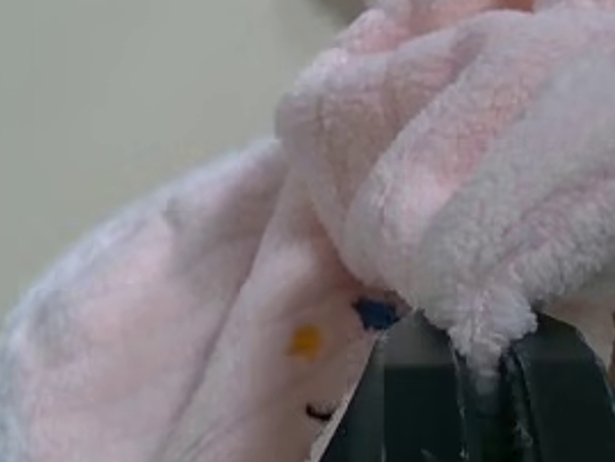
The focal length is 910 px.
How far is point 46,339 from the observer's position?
196mm

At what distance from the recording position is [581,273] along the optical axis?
0.277 ft

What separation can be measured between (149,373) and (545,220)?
114 millimetres

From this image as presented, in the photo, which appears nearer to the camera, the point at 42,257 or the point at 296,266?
the point at 296,266

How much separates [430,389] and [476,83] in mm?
56

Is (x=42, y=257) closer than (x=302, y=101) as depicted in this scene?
No

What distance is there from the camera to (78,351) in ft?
0.63

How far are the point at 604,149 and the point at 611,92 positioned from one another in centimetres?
1.3

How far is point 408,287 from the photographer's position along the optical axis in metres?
0.09

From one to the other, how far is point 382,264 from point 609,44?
4.6cm

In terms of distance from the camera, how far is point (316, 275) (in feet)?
0.53

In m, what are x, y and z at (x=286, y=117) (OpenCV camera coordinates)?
(-0.003, -0.019, 0.152)

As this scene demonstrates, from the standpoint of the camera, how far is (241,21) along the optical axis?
282mm

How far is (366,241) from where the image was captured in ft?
0.36

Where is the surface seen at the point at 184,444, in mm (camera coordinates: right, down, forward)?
(-21, 37, 157)

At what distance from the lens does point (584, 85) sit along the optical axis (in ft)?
0.34

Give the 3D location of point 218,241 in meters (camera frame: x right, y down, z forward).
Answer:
(-0.020, 0.003, 0.204)

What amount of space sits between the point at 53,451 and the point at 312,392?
56mm

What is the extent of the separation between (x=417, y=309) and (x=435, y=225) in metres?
0.01

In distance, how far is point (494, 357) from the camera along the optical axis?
0.08 m
